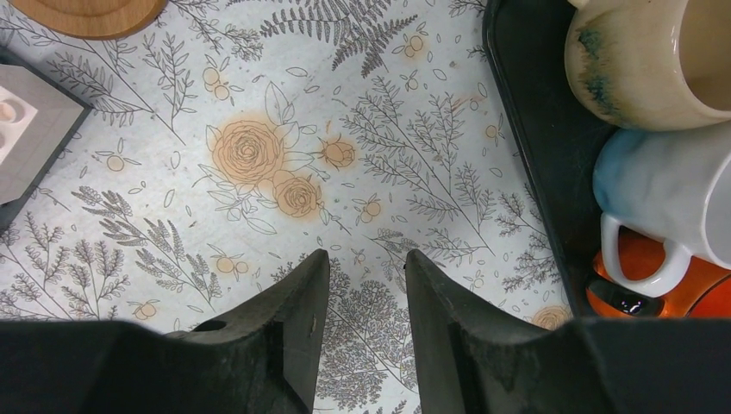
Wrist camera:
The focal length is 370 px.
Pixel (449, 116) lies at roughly 250 millimetres from the camera.
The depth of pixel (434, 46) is 234 millimetres.
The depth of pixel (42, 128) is 176 millimetres.
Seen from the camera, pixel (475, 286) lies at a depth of 293 millimetres.
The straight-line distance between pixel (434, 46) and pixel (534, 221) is 150 millimetres.
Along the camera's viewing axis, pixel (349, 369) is 293 millimetres out.
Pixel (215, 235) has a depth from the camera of 243 millimetres.
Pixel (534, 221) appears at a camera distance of 286 millimetres.
